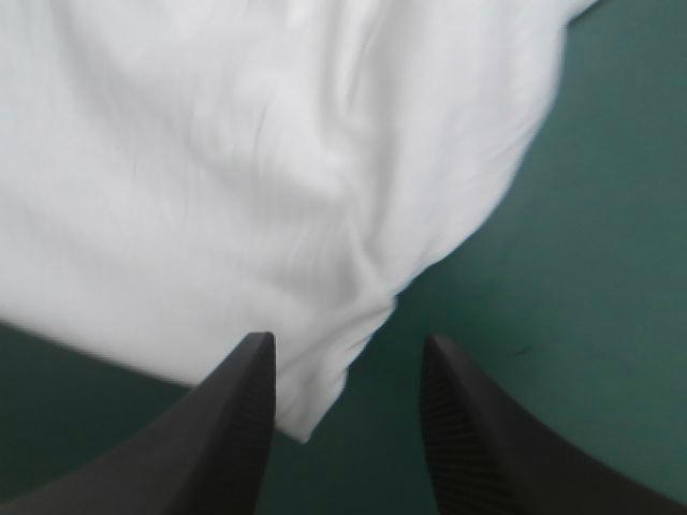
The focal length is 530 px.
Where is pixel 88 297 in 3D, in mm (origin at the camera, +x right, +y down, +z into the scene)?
(-96, 25, 202)

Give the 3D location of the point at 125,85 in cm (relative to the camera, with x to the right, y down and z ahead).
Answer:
(-8.0, -5.4, 19.6)

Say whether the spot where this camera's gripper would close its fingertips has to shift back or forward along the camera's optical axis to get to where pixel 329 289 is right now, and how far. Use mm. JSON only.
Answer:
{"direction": "forward", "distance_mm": 67}

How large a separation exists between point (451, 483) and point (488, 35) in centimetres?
14.3

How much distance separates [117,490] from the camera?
62 mm

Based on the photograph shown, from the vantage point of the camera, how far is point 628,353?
0.592ft

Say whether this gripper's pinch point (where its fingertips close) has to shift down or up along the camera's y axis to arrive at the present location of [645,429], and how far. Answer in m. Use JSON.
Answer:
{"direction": "down", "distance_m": 0.034}

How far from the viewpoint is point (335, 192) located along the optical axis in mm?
185

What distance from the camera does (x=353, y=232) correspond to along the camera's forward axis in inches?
7.28

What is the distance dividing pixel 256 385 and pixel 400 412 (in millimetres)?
107

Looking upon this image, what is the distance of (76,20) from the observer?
20.0cm

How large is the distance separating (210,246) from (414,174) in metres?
0.079

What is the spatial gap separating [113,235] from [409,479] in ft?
0.464

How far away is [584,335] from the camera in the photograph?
0.182m

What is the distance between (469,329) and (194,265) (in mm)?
103

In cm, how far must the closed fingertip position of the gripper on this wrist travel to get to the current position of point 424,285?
7.3

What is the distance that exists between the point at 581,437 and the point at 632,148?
0.325ft

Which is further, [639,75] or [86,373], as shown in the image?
[86,373]

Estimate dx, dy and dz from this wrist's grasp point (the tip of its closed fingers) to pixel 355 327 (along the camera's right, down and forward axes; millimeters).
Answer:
(3, 2, 66)

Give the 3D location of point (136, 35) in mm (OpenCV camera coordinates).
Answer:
(-75, -71, 193)

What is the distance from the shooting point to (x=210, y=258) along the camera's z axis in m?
0.196

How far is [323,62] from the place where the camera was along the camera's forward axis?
189mm

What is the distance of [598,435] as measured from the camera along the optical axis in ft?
0.597
